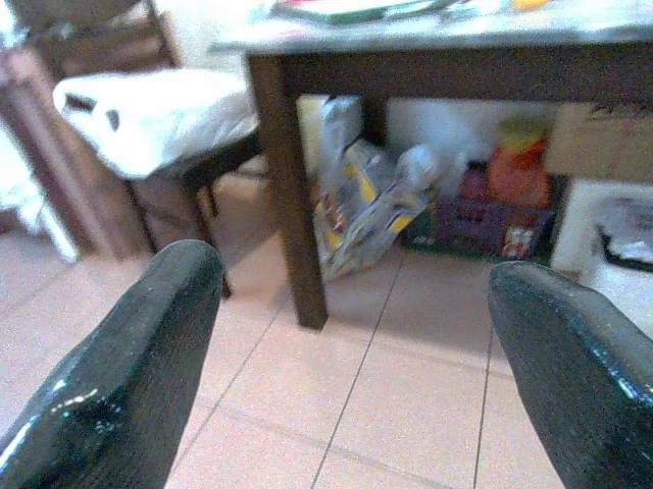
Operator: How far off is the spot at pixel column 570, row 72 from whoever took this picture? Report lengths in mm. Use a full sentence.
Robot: Looking through the camera, the spot at pixel column 570, row 72 is about 527 mm away.
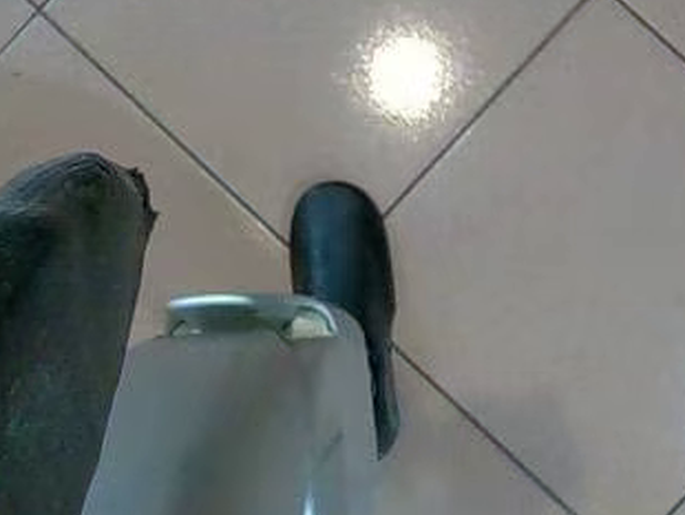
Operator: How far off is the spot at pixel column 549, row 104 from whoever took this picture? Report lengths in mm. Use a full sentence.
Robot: Looking through the camera, the spot at pixel column 549, row 104 is about 587 mm away.
